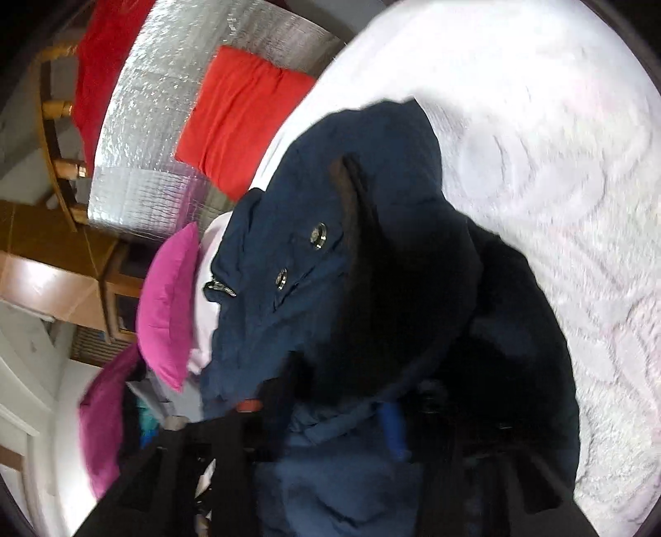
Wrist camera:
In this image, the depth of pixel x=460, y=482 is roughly 1.6in.
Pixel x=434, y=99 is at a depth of 5.6in.
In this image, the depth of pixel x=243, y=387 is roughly 6.6in.
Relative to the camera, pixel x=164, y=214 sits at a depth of 31.2in.
